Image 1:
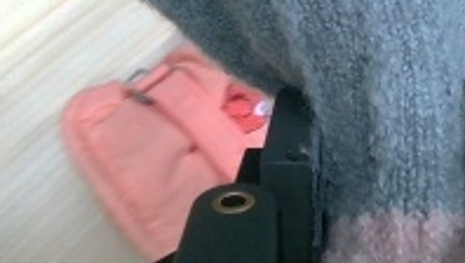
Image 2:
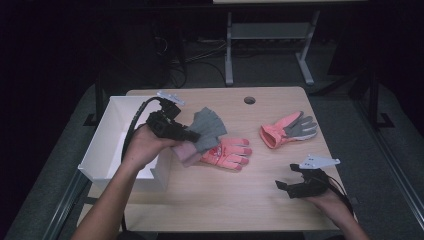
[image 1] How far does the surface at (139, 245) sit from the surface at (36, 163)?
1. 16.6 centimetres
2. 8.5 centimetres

2

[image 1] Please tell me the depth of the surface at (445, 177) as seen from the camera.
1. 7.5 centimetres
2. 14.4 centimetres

1

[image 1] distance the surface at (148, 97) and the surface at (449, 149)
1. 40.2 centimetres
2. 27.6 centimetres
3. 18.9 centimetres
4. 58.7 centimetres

3

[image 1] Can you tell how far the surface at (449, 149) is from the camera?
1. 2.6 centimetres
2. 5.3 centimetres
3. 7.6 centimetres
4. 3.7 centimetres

3

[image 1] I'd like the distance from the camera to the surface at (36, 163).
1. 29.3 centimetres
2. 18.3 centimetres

1

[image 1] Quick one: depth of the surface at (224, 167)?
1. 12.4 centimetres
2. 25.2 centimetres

2

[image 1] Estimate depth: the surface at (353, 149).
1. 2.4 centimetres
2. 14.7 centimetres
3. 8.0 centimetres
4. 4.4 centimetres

3

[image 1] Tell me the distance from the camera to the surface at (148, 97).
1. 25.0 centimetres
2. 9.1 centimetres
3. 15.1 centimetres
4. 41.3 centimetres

1

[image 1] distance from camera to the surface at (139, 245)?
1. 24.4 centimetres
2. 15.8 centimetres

1

